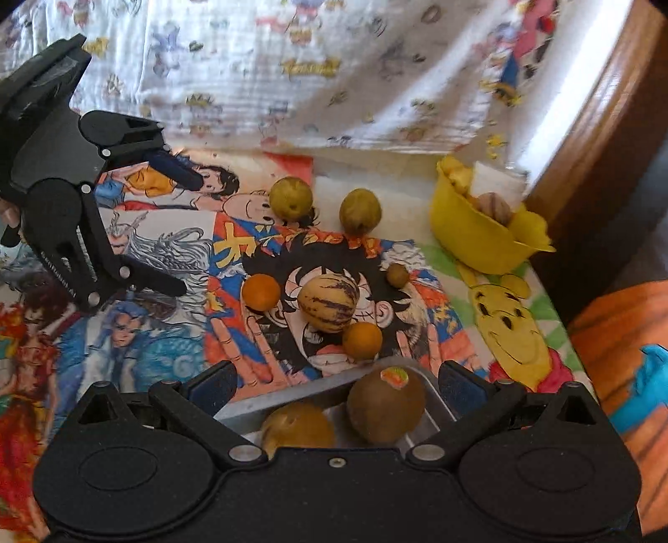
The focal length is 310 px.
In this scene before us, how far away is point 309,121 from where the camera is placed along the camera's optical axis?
37.4cm

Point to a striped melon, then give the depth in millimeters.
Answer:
[329, 303], 248 millimeters

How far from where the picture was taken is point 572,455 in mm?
44

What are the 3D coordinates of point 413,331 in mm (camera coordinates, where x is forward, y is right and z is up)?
(313, 78, -45)

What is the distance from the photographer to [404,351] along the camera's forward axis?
0.965ft

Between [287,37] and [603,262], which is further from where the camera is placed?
[603,262]

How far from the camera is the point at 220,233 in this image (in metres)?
0.30

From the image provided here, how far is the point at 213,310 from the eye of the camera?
25.0 cm

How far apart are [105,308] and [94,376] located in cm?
5.9

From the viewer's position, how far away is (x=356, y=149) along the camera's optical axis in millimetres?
441

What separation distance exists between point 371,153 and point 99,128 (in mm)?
384

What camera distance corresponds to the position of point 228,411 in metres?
0.19

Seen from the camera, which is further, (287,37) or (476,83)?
(476,83)

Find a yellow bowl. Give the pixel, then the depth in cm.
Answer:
(480, 241), 37.3 cm

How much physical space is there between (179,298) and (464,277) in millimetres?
360

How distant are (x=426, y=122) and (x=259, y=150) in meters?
0.25

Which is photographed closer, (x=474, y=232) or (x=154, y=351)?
(x=154, y=351)

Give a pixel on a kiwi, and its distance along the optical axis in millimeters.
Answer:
(385, 405), 198 millimeters

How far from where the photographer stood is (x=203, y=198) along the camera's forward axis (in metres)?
0.34

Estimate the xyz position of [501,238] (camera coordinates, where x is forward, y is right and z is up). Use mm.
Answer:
(350, 206, 62)
